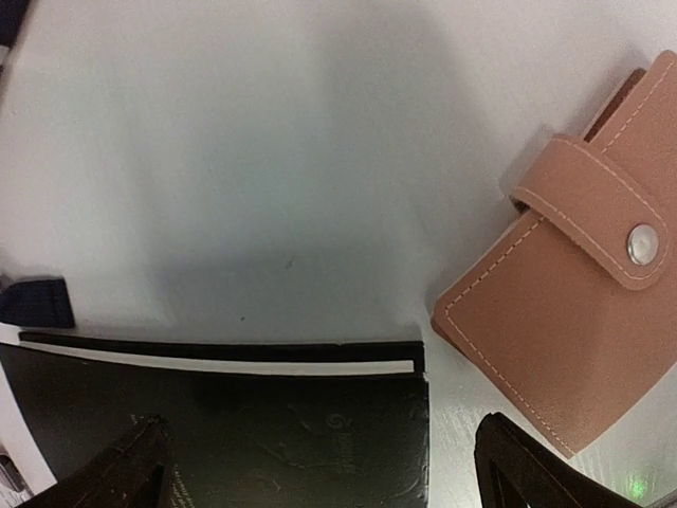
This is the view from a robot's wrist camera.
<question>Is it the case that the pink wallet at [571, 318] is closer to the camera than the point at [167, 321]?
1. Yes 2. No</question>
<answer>1.</answer>
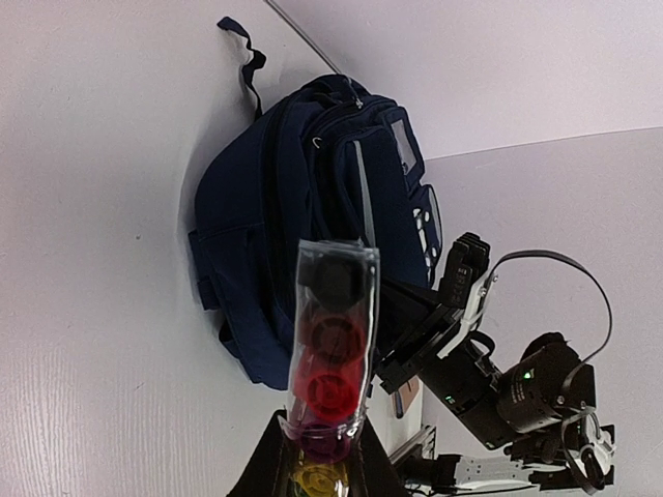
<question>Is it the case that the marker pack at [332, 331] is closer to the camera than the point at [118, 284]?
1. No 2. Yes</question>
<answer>2.</answer>
